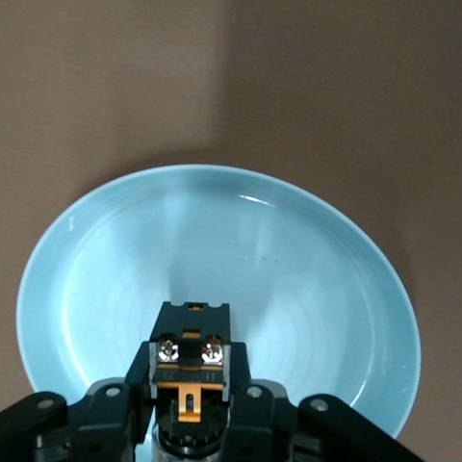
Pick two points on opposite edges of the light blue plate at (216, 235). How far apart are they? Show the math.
True size: about 16.8 cm
Edges: (25, 272), (412, 311)
Size in the image = sqrt((412 - 25)^2 + (311 - 272)^2) = 389 px
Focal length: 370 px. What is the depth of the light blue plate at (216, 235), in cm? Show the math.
Depth = focal length * true size / size in the image = 370 * 16.8 / 389 = 16.0 cm
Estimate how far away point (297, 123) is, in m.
0.150
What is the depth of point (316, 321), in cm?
16.9
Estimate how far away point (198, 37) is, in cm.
14.5
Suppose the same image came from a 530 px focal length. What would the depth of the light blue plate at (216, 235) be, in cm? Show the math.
Depth = focal length * true size / size in the image = 530 * 16.8 / 389 = 22.9 cm
